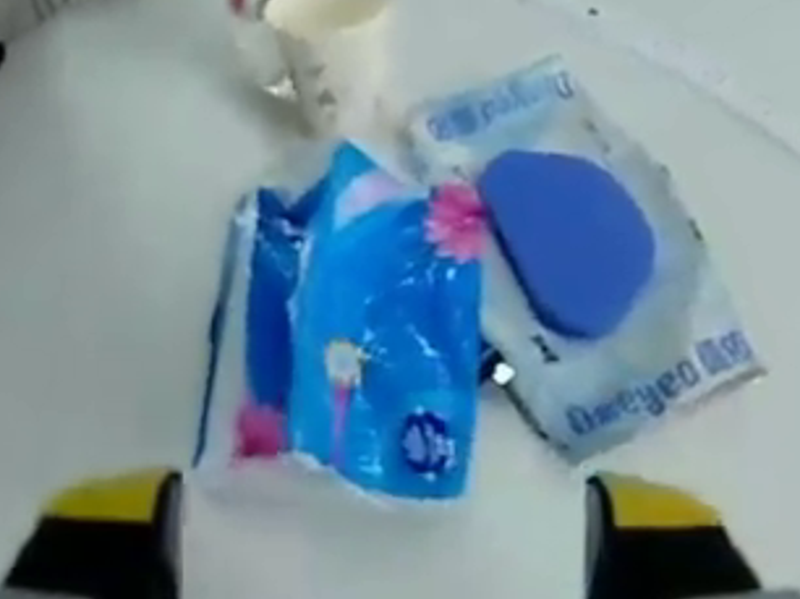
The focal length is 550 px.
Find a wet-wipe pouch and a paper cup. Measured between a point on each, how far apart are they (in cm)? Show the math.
Wet-wipe pouch: pixel (607, 309), depth ≈ 22.0 cm
Paper cup: pixel (330, 24), depth ≈ 28.4 cm
Gap in the image plane ≈ 19.3 cm
Depth gap = 28.4 - 22.0 = 6.4 cm
Distance = sqrt(gap in the image plane^2 + depth gap^2) = sqrt(19.3^2 + 6.4^2) = 20.3 cm
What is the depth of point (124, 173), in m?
0.34
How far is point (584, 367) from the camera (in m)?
0.21
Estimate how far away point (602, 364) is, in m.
0.21
